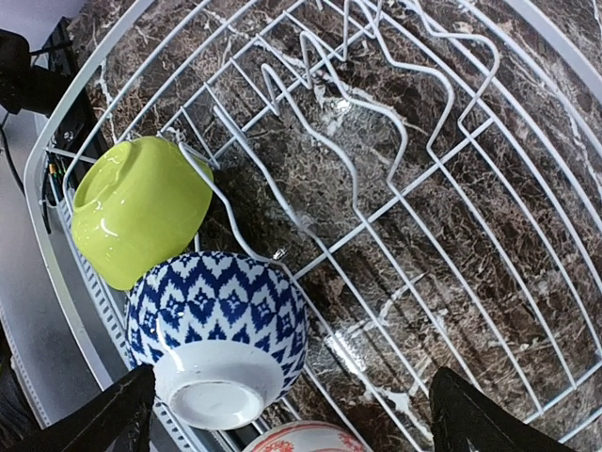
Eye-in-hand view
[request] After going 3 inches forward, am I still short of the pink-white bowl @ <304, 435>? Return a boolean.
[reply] False
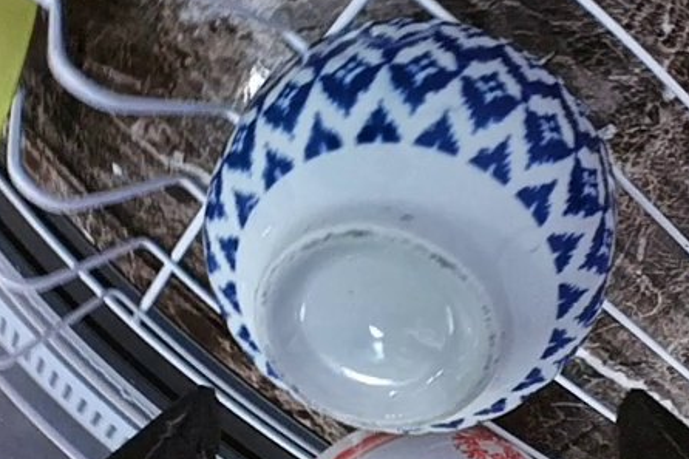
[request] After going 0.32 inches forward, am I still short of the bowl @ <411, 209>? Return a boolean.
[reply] True
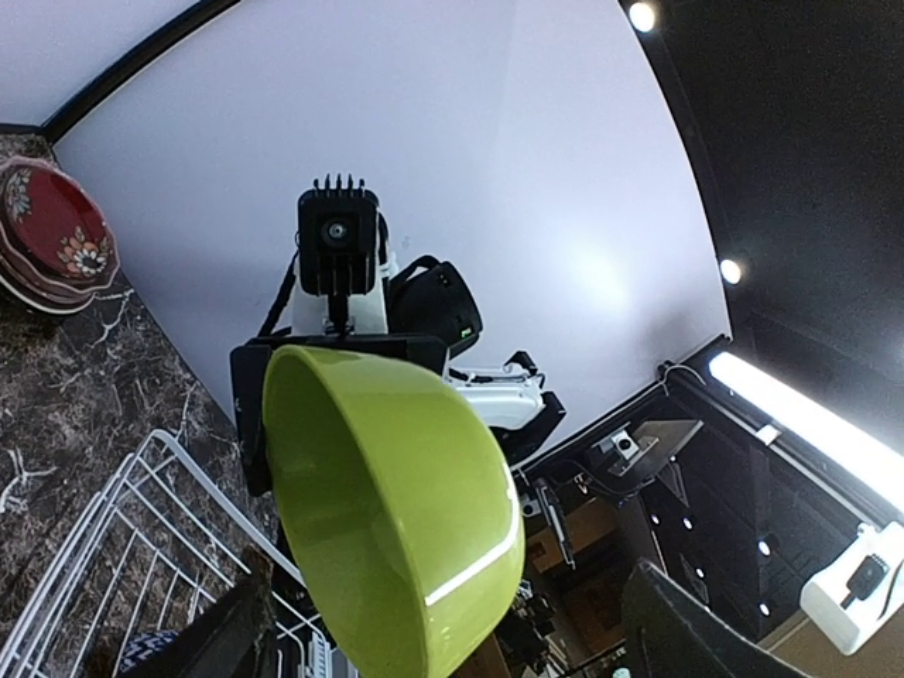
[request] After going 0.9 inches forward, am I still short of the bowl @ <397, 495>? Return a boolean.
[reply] False
